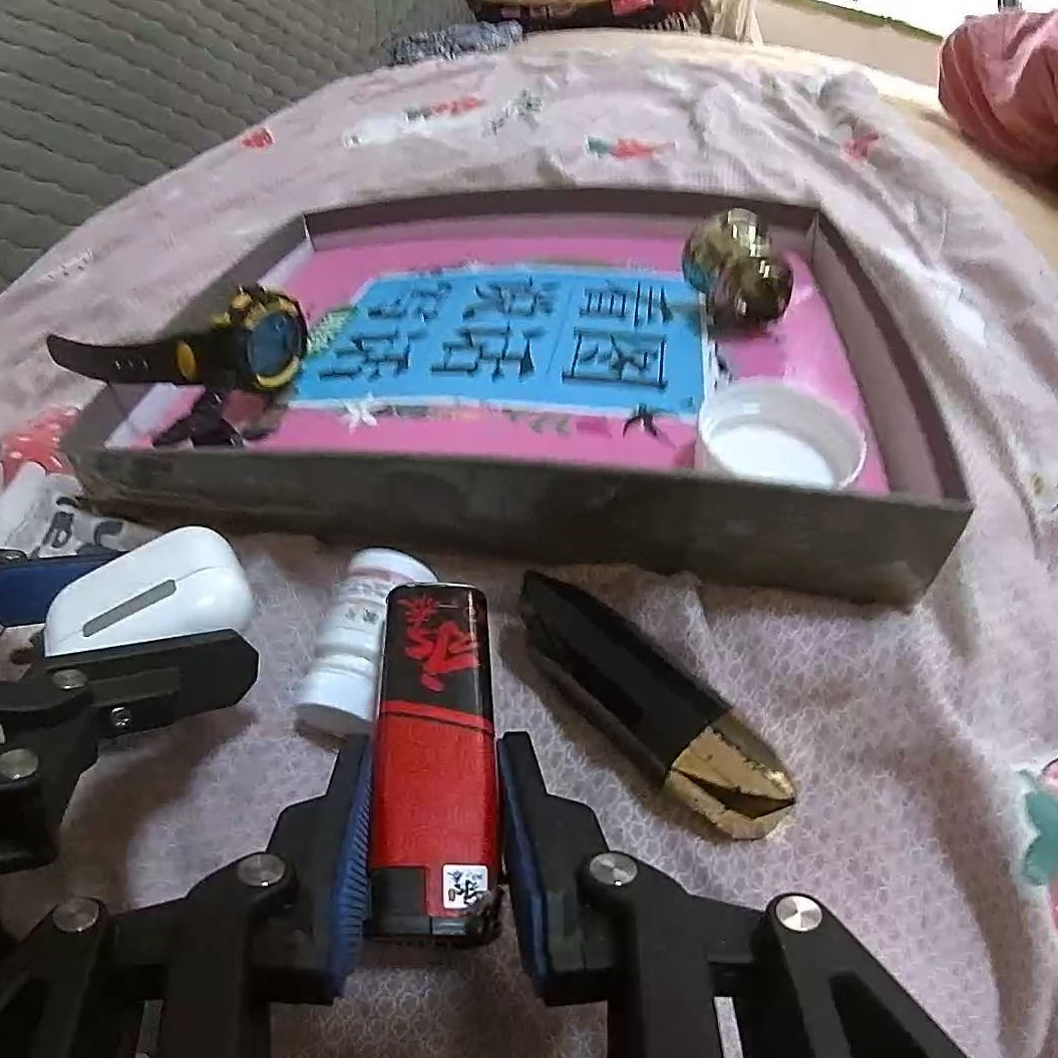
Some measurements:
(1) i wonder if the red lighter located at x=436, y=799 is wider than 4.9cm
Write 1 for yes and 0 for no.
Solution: 0
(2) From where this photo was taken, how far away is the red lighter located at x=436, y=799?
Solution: approximately 10.4cm
